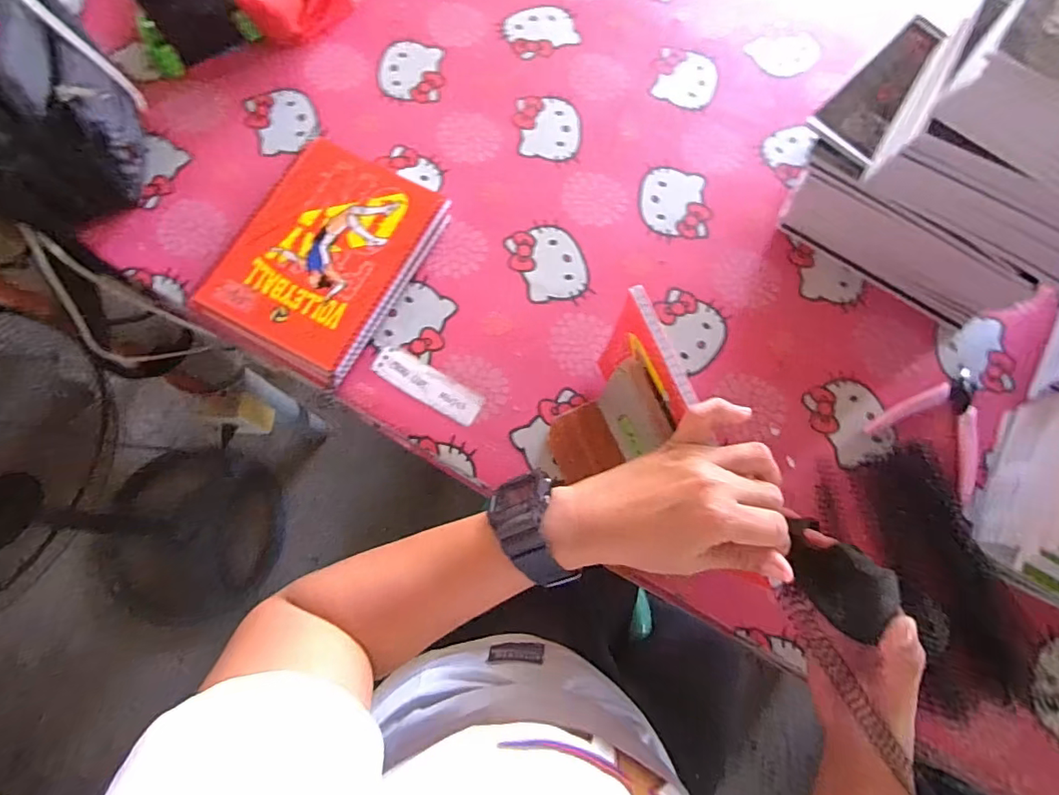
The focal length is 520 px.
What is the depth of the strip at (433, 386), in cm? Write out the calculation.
Edge pixels: (376, 355), (477, 416)
True size ≈ 10.8 cm
Size in the image = sqrt((477 - 376)^2 + (416 - 355)^2) = 118 px
Distance from the camera = focal length * true size / size in the image = 520 * 10.8 / 118 = 47.6 cm
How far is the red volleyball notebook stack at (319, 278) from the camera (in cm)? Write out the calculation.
Edge pixels: (380, 163), (255, 349)
True size ≈ 21.2 cm
Size in the image = sqrt((380 - 255)^2 + (349 - 163)^2) = 224 px
Distance from the camera = focal length * true size / size in the image = 520 * 21.2 / 224 = 49.2 cm
